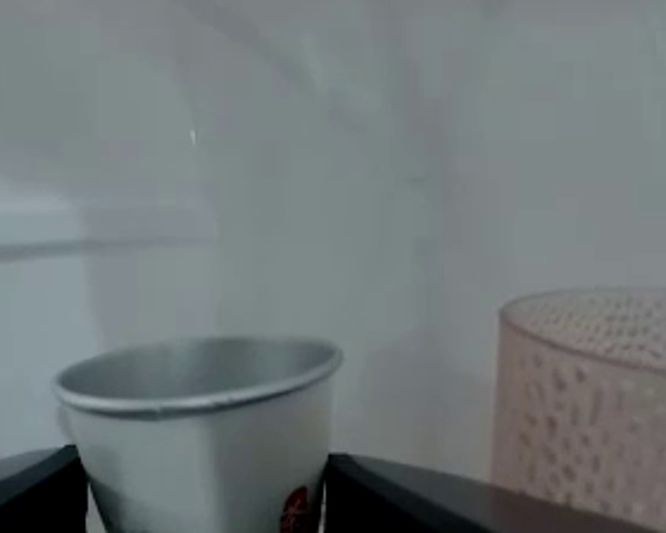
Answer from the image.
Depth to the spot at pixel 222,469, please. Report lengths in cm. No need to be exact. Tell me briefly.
6cm from the camera.
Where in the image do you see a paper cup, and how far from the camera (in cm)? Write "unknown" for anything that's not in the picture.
196,422, 5cm
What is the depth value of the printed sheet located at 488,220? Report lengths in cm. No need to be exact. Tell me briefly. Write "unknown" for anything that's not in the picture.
unknown
